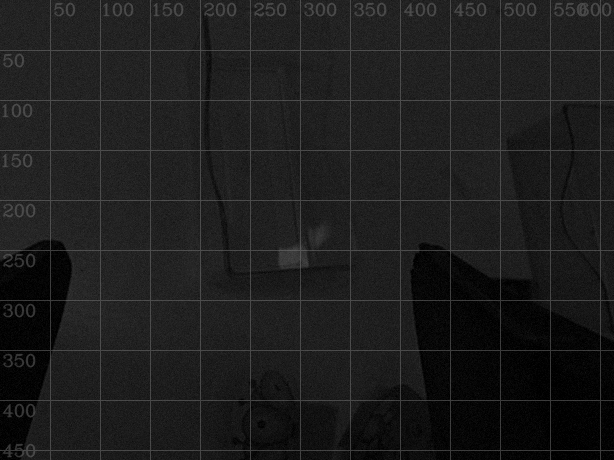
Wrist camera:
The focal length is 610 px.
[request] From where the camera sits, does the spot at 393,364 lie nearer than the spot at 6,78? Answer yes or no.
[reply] No.
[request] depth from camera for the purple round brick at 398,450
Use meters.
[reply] 0.341
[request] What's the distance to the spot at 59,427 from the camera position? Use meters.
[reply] 0.329
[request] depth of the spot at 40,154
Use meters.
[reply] 0.350
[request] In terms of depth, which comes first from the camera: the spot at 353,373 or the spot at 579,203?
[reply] spot at 353,373
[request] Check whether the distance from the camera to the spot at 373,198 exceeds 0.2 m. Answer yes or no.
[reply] Yes.
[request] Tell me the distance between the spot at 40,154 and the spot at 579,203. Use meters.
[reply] 0.411
